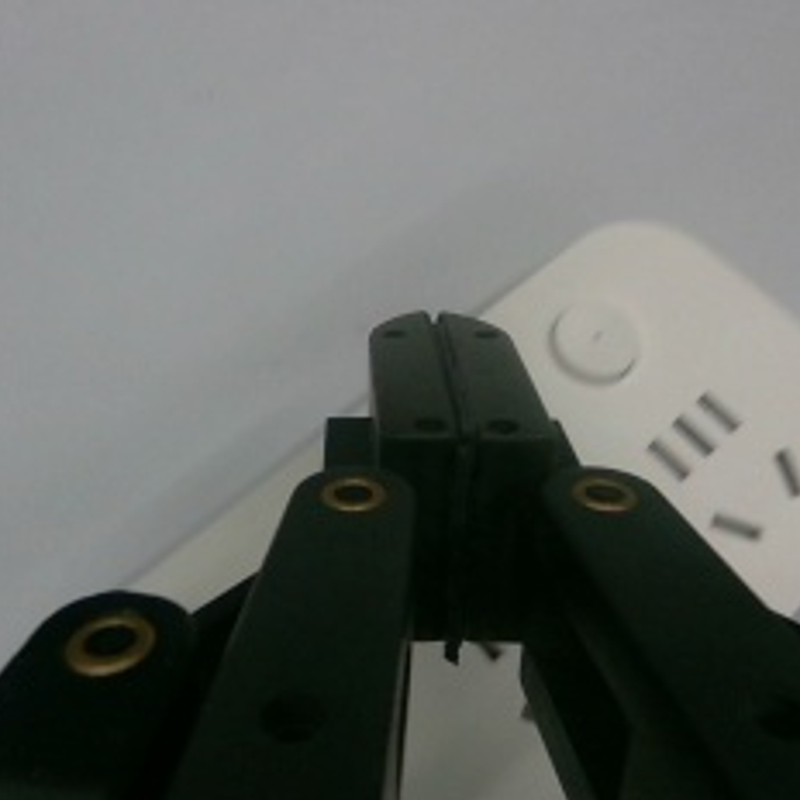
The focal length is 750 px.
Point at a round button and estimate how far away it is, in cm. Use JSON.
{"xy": [594, 336], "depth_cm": 12.8}
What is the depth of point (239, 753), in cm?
4.9
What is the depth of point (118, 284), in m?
0.168
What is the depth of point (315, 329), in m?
0.165
